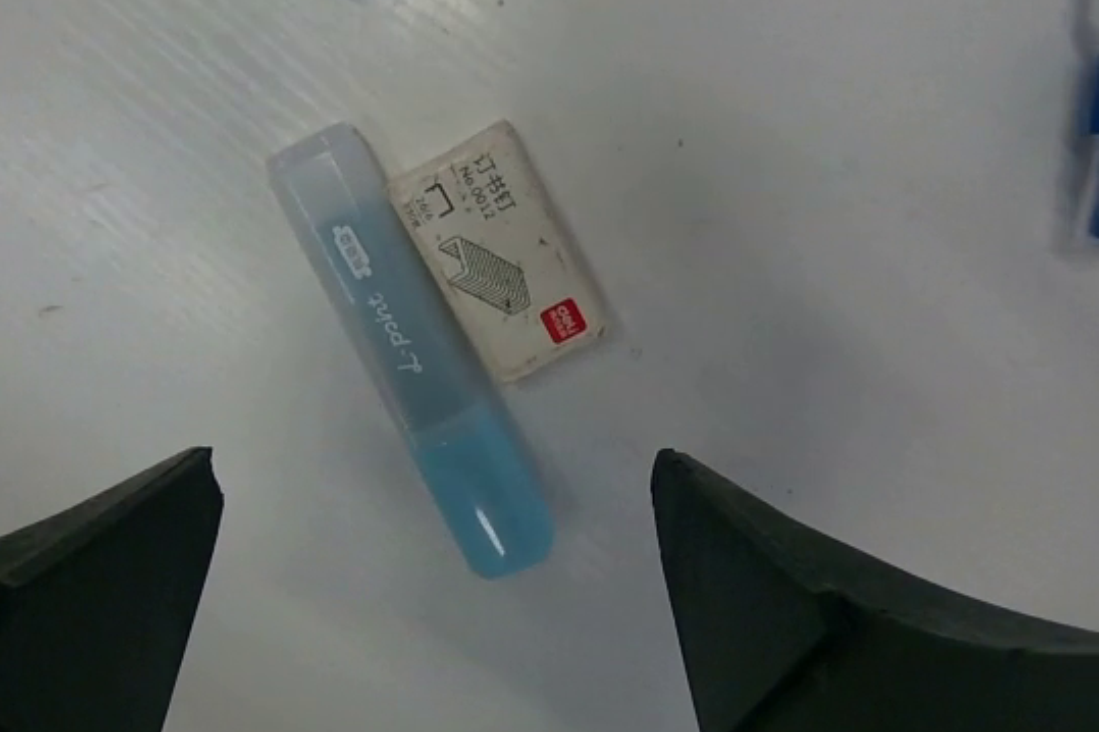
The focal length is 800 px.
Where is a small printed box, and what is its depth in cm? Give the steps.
Pixel: (476, 206)
Opposite edges: (446, 153), (557, 357)
Size in pixels = √((557 − 446)² + (357 − 153)²) = 232 px
True size ≈ 5.2 cm
Distance = focal length × true size ÷ size in pixels = 800 × 5.2 ÷ 232 = 17.9 cm
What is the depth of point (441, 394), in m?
0.191
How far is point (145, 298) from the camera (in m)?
0.203
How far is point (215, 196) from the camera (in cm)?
19.4
